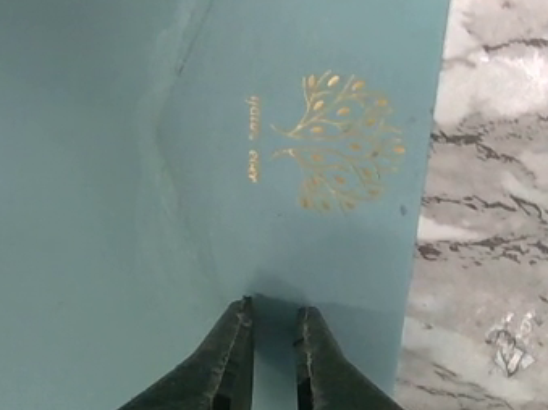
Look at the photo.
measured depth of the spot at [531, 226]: 0.139 m.
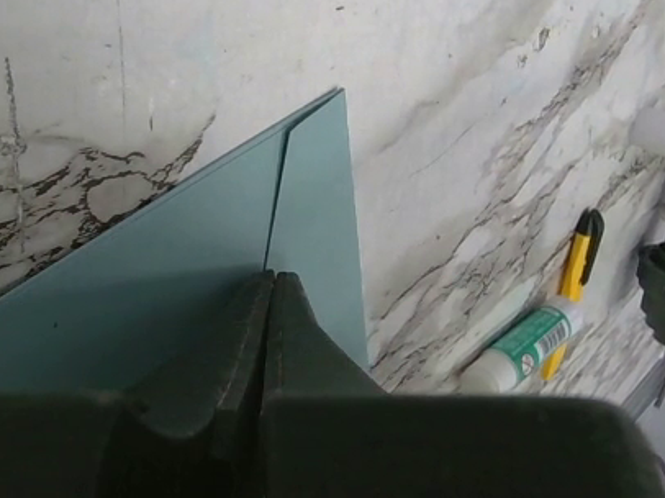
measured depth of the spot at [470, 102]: 0.189 m.
